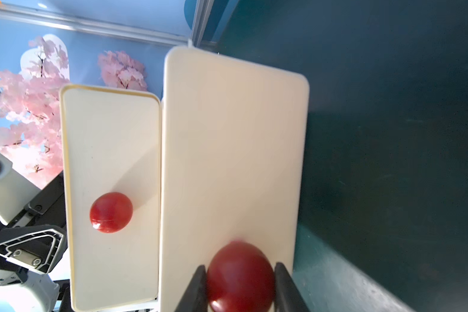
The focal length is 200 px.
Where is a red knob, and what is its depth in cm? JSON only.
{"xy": [240, 281], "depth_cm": 8.0}
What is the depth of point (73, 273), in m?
0.177
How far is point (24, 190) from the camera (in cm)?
26.0
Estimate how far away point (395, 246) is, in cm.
12.8
